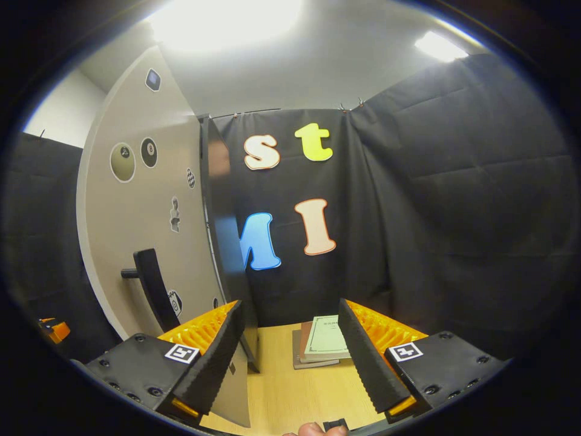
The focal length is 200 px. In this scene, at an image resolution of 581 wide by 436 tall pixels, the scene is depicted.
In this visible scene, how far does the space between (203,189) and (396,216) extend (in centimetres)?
79.5

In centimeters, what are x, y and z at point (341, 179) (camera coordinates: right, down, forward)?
(26.1, -22.3, 94.3)

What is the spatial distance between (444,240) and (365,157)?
0.623m

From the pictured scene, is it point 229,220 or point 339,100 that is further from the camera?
point 339,100

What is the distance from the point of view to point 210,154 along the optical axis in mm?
454

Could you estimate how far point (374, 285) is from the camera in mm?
851

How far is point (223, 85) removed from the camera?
1284 millimetres

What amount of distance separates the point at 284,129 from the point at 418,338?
3.659 feet

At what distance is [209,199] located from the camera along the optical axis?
42.0 centimetres

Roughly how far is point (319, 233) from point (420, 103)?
2.867ft

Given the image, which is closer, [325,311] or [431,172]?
[431,172]

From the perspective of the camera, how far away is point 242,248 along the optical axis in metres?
0.839

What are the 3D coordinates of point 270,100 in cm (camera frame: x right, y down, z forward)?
(-16.0, -107.0, 127.2)

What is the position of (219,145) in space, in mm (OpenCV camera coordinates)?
(-238, -282, 581)

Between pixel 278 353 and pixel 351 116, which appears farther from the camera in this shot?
pixel 351 116

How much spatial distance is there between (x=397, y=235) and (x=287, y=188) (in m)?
0.577

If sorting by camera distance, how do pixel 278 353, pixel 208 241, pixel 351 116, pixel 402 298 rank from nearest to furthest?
pixel 208 241
pixel 278 353
pixel 402 298
pixel 351 116

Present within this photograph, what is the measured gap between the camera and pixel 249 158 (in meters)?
0.903

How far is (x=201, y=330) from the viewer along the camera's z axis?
0.091m

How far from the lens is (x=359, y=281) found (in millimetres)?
857

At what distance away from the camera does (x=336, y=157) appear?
0.968m

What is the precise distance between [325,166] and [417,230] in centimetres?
56.8

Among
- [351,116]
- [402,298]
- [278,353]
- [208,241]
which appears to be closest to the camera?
[208,241]
